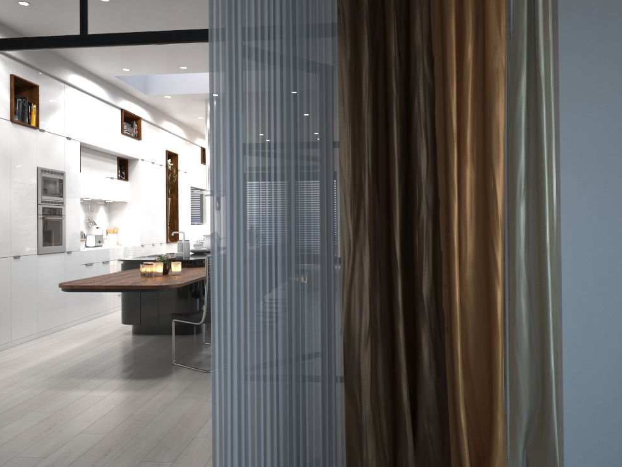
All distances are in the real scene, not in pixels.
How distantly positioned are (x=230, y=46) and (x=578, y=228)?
61.1 inches

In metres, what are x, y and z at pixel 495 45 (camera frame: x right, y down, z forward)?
(0.69, -0.70, 2.12)

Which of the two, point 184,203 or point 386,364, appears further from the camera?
point 184,203

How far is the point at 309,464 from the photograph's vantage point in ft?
7.42

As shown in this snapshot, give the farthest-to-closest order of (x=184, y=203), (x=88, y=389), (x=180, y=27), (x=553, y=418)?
(x=184, y=203)
(x=88, y=389)
(x=180, y=27)
(x=553, y=418)

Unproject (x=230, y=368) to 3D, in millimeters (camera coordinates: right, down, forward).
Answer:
(-323, 542, 2294)

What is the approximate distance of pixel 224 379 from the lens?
2308 mm

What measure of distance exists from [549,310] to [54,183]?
6376 mm

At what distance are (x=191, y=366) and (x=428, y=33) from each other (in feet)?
12.7

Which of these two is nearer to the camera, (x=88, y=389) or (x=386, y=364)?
(x=386, y=364)

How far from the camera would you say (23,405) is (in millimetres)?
4027

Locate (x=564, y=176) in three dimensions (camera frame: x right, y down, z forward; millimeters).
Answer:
(982, -220, 2207)

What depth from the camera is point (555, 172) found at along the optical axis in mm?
2262

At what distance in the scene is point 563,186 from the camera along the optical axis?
221 cm

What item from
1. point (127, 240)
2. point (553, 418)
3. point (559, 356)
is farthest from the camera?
point (127, 240)

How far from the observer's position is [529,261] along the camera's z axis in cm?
215

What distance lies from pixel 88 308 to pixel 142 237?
2.07m

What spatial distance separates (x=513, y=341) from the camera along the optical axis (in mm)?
2158

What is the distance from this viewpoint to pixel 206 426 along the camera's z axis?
3.58 m

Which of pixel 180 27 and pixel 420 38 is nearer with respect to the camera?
pixel 420 38

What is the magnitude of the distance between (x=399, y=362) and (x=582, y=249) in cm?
84

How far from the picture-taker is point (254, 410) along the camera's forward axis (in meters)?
2.28

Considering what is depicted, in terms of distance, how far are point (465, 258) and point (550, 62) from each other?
2.65ft
